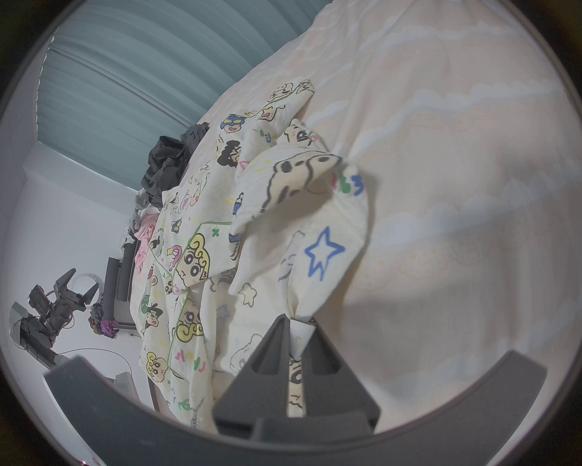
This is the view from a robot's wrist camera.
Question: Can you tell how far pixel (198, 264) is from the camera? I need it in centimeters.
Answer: About 12.4 cm from the camera.

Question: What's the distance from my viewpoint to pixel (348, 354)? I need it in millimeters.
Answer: That's 69 mm.

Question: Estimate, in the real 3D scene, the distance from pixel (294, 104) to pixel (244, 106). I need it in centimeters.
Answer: Around 26.1 cm, point to point.

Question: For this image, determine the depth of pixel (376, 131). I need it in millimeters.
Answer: About 88 mm.

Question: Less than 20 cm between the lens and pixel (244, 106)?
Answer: No

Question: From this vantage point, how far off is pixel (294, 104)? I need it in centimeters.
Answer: Pixel (294, 104) sits about 15.9 cm away.

